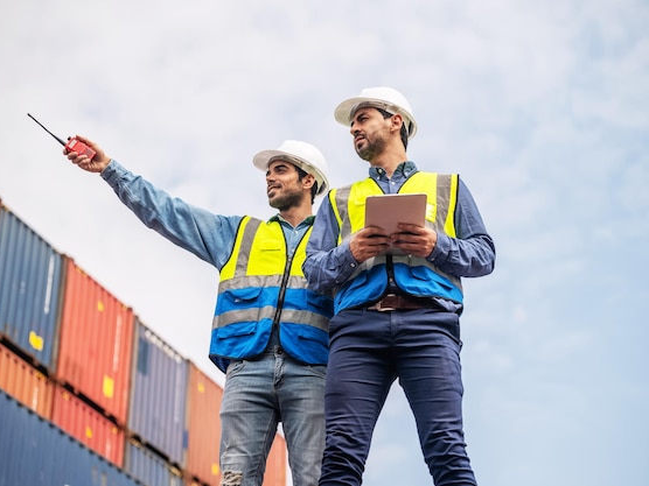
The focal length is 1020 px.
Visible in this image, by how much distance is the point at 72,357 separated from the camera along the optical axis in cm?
2131

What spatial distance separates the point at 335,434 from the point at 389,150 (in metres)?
1.56

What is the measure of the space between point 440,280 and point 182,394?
21319 mm

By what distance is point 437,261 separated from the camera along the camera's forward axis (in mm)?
4504

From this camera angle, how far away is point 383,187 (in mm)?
4924

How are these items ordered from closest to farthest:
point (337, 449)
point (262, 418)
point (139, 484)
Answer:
point (337, 449) < point (262, 418) < point (139, 484)

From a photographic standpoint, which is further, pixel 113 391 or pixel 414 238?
pixel 113 391

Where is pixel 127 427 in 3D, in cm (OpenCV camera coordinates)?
(-431, 404, 2247)

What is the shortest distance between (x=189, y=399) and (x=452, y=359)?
21.8 meters

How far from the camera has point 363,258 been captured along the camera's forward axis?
4432 mm

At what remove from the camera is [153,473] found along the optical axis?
2311 centimetres

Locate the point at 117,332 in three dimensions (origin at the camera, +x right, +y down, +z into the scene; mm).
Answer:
(-4712, 2044, 23304)

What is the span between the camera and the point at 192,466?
81.3 ft

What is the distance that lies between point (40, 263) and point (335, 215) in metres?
16.9

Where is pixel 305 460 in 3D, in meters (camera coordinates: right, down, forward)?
(-0.09, 1.00, 4.68)

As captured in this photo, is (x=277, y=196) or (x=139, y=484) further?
(x=139, y=484)

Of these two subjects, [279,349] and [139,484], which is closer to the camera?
[279,349]

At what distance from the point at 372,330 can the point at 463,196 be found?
0.91 m

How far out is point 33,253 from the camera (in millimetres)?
20829

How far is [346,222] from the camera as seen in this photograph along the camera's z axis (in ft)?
15.9

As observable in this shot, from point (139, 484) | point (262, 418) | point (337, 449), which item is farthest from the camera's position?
point (139, 484)

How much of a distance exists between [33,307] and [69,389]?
201 cm

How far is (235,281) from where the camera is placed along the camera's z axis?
5.22 metres
